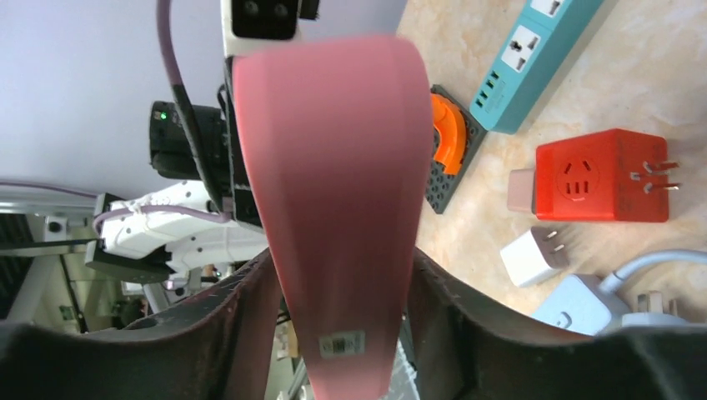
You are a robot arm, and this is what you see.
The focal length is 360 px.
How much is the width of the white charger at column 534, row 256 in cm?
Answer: 5.1
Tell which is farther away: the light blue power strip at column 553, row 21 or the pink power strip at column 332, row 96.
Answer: light blue power strip
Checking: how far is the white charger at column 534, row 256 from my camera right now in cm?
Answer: 31.3
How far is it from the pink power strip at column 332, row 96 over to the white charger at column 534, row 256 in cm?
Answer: 30.8
